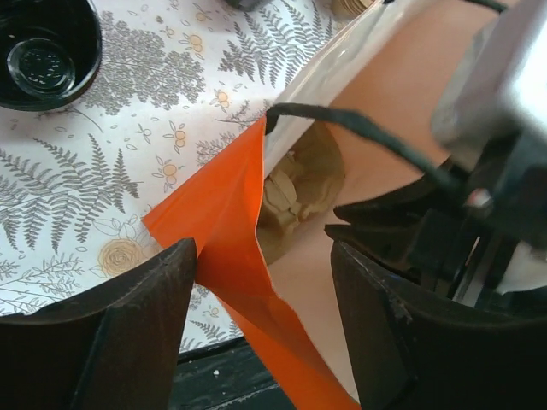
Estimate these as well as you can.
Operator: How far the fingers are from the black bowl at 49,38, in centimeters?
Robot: 25.4 cm.
